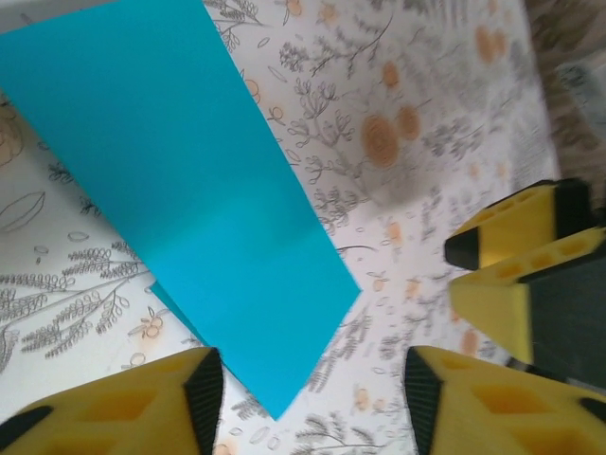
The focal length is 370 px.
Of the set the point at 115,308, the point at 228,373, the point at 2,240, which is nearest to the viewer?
the point at 2,240

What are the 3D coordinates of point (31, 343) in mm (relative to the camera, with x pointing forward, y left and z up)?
(136, 102, -43)

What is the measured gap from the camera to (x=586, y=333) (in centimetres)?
13.2

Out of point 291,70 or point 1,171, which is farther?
point 291,70

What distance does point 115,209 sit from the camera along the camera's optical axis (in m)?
0.147

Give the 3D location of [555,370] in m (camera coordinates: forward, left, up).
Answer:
(0.140, -0.096, -0.055)

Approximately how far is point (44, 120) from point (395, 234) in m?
0.218

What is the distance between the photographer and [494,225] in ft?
0.668

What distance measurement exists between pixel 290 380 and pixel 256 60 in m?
0.177

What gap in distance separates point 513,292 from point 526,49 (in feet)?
1.479

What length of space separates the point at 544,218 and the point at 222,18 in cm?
20.2

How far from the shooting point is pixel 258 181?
0.195 metres

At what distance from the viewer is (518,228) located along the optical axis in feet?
0.657

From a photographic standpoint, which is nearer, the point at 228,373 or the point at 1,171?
the point at 1,171

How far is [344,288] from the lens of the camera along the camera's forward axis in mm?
233

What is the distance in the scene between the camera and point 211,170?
177mm

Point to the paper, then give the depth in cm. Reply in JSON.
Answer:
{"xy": [189, 190], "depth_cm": 16.9}

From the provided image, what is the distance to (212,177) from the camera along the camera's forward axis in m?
0.177
